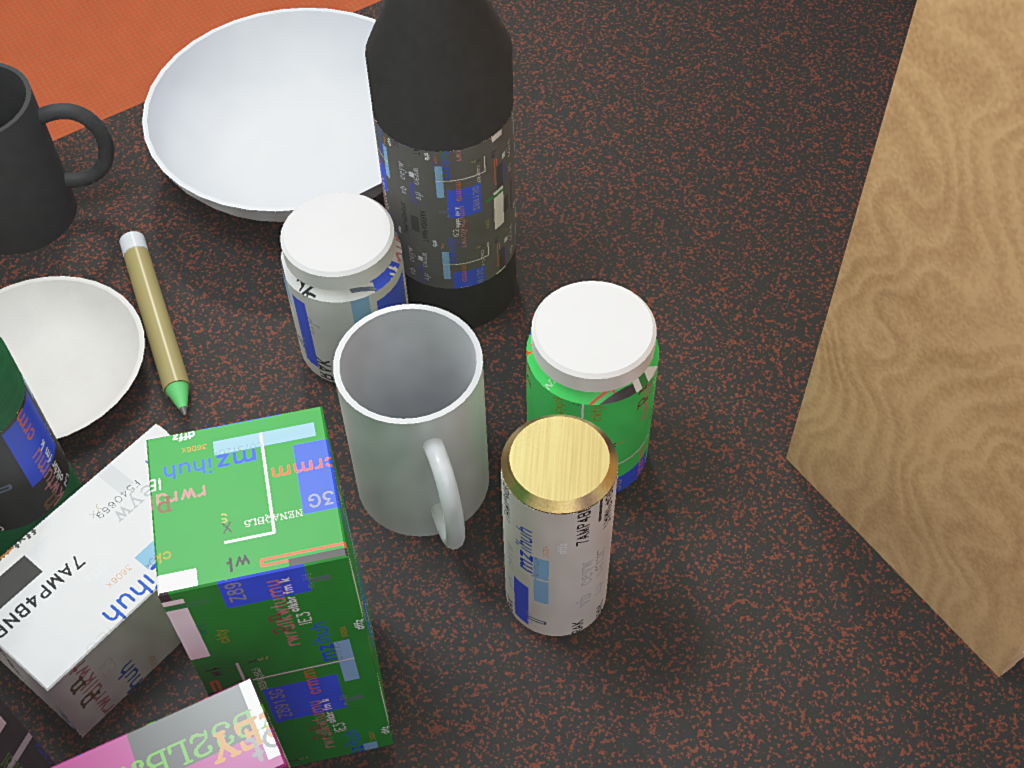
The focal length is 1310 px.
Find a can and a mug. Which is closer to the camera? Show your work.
Can: at (557, 522), depth ≈ 58.3 cm
Mug: at (405, 453), depth ≈ 65.1 cm
Comparison: 58.3 < 65.1
Closer: can
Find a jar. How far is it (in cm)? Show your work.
Pixel: (338, 270)
Endpoints: (288, 297), (403, 270)
Size in pixels = sqrt((403 - 288)^2 + (297 - 270)^2) = 118 px
Real size ≈ 6.5 cm
Depth = focal length * real size / size in pixels = 1310 * 6.5 / 118 = 72.2 cm
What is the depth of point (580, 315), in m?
0.659
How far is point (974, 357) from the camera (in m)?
0.561
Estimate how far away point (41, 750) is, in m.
0.568
